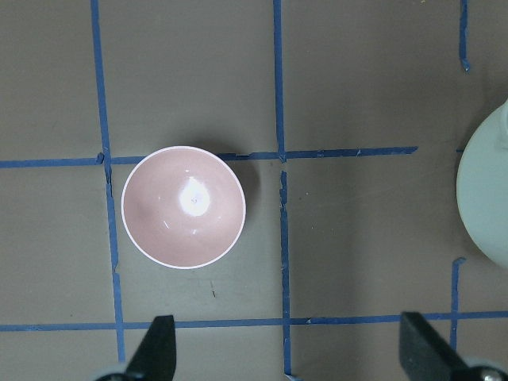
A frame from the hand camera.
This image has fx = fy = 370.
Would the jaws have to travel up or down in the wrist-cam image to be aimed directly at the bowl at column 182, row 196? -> Up
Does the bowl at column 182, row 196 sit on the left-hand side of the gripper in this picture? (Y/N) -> Y
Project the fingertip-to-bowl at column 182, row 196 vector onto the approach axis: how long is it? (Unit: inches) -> ~13.6 inches
